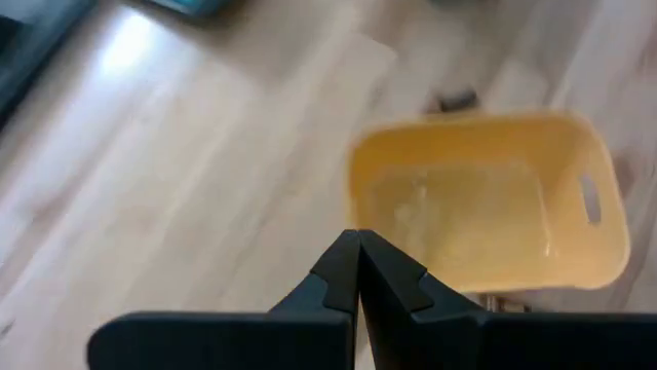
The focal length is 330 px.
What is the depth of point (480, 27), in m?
0.277
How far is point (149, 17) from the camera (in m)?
0.310
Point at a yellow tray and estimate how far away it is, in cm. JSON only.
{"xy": [470, 181], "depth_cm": 25.0}
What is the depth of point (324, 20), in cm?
29.2
